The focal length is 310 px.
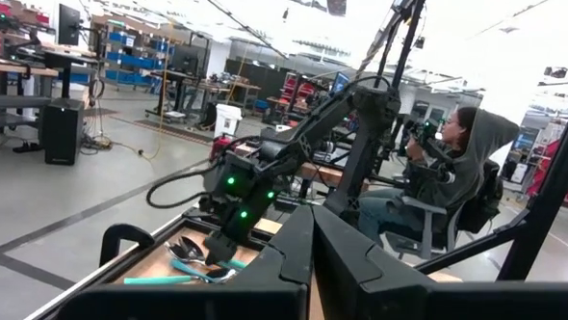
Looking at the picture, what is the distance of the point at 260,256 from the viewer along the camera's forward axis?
68mm

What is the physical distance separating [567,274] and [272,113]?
4.203 metres

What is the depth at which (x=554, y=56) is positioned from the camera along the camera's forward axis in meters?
4.401

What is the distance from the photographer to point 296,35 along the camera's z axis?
5101 millimetres

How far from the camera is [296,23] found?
5.066 meters

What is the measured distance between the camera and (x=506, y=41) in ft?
14.836

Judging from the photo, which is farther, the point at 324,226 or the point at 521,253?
the point at 521,253

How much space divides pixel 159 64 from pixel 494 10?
517.7 centimetres

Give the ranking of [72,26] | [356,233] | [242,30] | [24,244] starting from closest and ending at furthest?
[356,233] → [24,244] → [72,26] → [242,30]

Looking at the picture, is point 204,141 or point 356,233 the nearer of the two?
point 356,233

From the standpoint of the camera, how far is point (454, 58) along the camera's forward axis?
4735 millimetres

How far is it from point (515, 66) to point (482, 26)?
0.774 m

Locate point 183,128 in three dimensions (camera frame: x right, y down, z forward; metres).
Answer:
(-1.781, -0.550, 5.517)

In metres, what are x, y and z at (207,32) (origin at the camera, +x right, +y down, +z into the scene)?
(-1.296, -2.152, 5.290)

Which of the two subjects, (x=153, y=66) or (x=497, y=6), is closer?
(x=497, y=6)

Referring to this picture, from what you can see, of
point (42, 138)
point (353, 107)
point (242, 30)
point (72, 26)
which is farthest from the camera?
point (242, 30)

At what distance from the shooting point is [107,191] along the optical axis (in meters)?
2.791

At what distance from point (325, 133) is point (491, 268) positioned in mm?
3225

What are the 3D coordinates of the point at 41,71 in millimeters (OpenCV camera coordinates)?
(-2502, -908, 3200)

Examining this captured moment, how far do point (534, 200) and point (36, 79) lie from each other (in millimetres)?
4430

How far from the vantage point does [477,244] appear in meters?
0.636

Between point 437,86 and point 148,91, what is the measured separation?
196.64 inches

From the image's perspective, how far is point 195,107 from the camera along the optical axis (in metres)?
5.722
